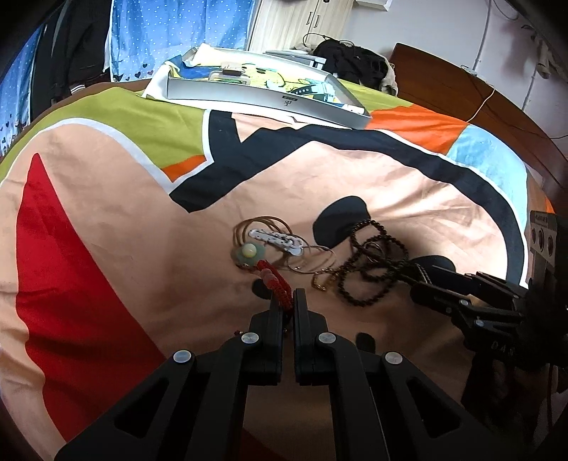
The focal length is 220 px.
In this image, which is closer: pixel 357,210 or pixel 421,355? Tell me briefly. Pixel 421,355, by the look of it.
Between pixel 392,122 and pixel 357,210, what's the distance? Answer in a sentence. I get 27.5 centimetres.
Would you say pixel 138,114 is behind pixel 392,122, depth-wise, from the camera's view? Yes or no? No.
